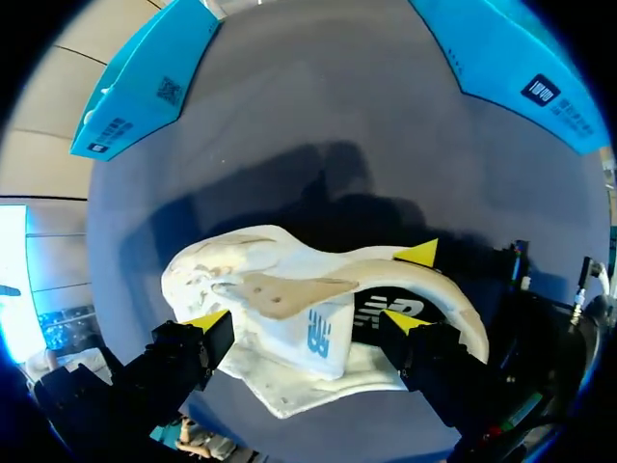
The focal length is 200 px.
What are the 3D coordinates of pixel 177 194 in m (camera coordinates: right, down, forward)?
(-0.179, -0.058, 0.239)

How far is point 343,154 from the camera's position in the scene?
18.4 centimetres

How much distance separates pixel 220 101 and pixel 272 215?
0.615ft

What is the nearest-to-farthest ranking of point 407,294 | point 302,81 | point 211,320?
point 211,320
point 407,294
point 302,81

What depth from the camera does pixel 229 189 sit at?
0.22 m

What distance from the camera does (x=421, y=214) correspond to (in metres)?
0.17

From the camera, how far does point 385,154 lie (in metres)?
0.17

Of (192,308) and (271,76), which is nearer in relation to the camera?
(192,308)

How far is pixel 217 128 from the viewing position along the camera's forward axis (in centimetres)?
22.0

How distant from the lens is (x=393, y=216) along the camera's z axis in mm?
175

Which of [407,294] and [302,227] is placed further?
[302,227]

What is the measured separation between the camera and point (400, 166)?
0.17 metres

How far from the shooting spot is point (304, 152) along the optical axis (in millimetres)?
194

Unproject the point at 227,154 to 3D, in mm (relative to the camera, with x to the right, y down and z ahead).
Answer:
(-95, -97, 217)

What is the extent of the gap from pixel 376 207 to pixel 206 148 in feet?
0.71

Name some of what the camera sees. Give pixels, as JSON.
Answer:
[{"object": "tongue", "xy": [310, 329]}]

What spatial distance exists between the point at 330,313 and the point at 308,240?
10.9 centimetres

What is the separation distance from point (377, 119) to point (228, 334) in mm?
220
